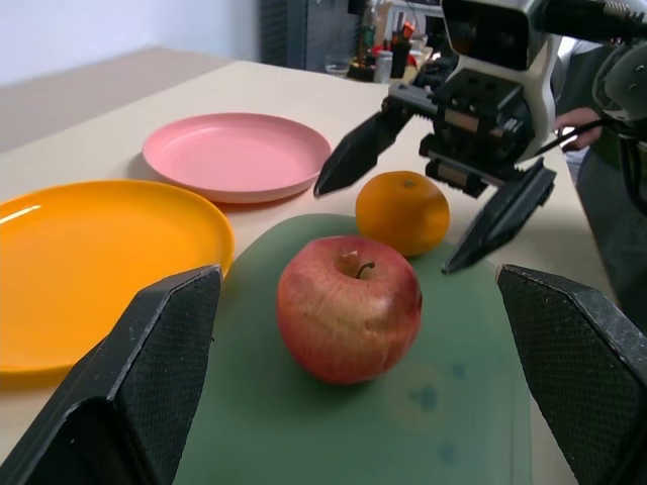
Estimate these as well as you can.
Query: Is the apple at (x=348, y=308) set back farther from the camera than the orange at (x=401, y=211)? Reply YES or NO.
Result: NO
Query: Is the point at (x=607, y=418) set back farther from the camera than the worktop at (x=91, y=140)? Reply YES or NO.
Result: NO
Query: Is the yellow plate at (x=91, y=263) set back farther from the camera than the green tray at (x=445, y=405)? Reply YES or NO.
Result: YES
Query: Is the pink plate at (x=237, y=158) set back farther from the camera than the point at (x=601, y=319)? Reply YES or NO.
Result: YES
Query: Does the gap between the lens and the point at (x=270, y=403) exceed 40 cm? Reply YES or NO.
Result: NO
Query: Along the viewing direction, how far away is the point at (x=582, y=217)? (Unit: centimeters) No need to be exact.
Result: approximately 40 cm
